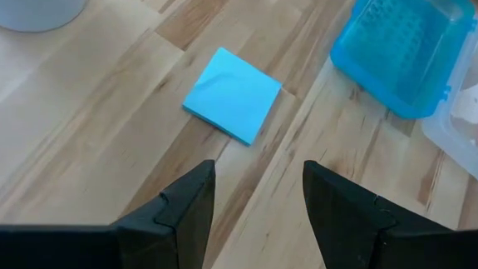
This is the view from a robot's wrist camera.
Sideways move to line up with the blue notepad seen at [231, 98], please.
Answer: 1.9cm to the left
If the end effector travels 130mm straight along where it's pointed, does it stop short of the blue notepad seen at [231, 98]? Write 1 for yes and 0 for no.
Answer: 1
